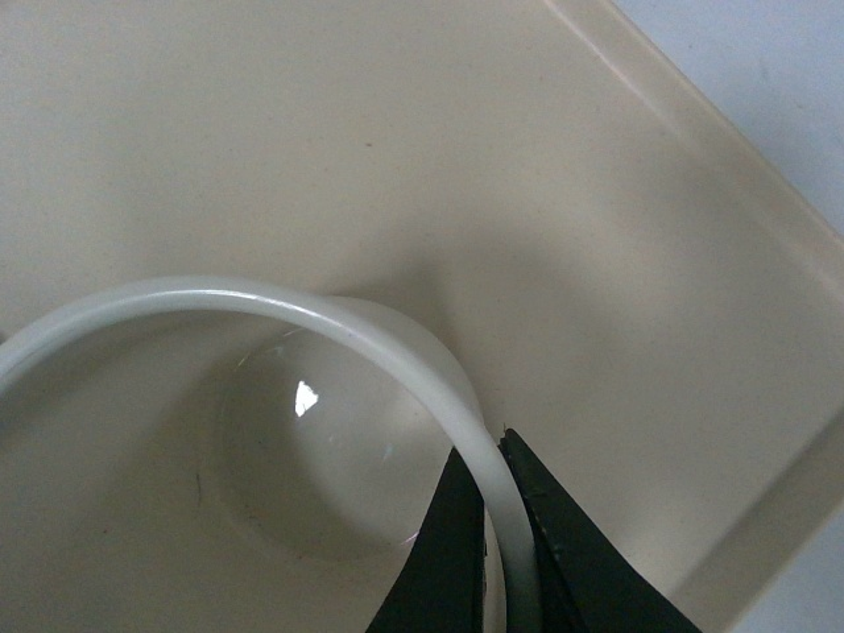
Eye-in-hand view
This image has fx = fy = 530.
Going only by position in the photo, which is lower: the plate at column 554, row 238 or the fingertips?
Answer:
The fingertips
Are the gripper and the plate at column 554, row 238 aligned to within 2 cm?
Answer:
Nope
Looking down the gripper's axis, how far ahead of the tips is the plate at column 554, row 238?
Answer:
9.1 cm
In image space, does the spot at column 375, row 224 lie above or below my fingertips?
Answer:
Above
